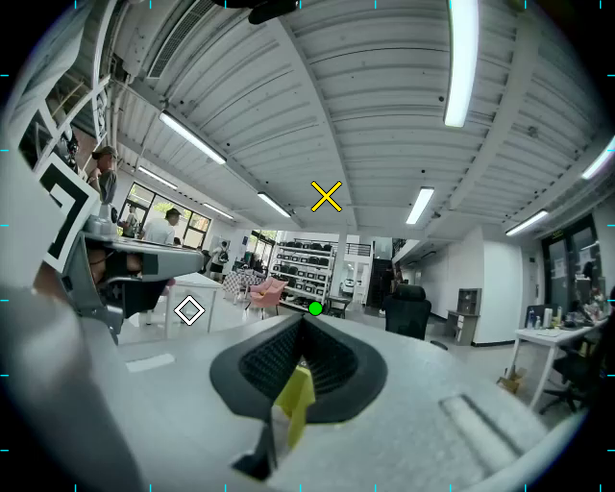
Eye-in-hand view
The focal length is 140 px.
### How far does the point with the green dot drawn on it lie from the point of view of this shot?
3.59 m.

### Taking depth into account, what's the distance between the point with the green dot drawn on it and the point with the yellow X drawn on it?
2.78 m.

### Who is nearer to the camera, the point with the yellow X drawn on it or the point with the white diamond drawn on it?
The point with the white diamond drawn on it.

